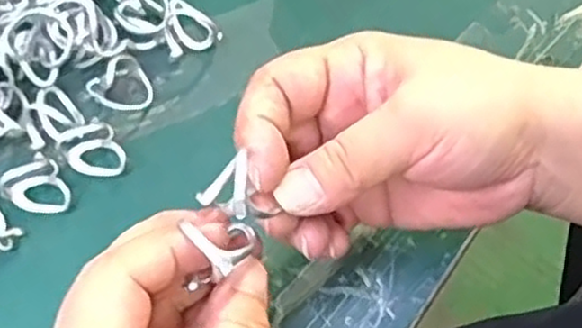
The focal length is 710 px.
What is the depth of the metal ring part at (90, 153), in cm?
31.5
